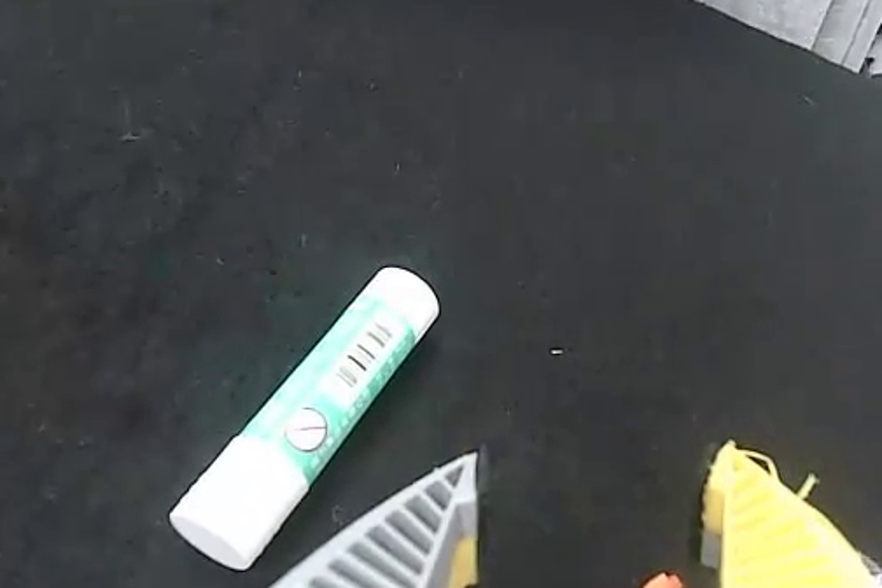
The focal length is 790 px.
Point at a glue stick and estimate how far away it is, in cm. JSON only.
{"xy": [240, 501], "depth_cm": 18.2}
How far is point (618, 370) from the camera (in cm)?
25.1
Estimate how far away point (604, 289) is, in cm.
26.7
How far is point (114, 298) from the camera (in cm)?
21.1
